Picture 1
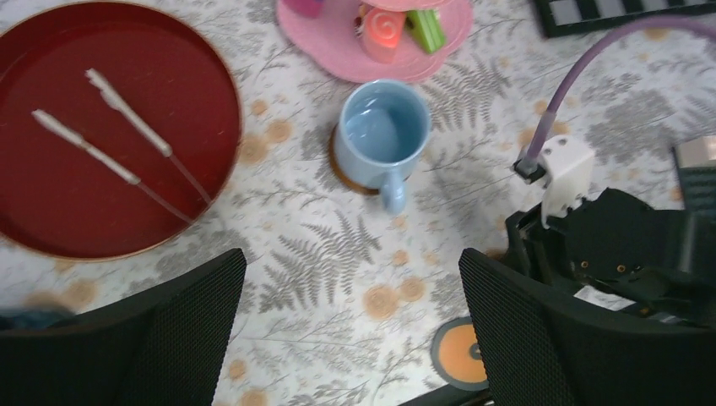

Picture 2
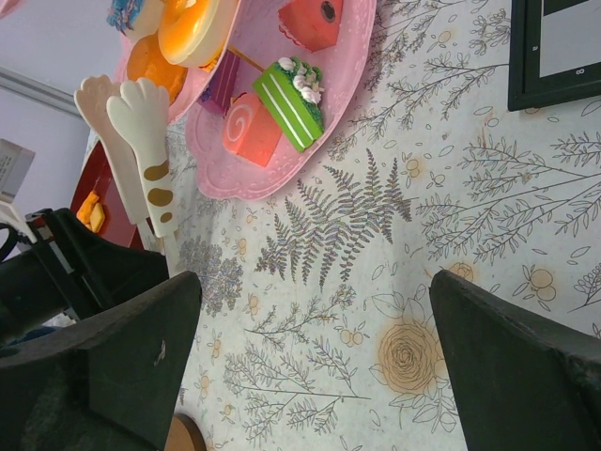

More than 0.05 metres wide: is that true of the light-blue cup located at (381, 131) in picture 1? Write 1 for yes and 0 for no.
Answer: 1
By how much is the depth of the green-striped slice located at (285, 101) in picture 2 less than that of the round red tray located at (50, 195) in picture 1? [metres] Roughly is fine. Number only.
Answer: 0.07
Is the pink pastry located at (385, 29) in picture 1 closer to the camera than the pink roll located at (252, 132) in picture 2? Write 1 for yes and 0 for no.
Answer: 0
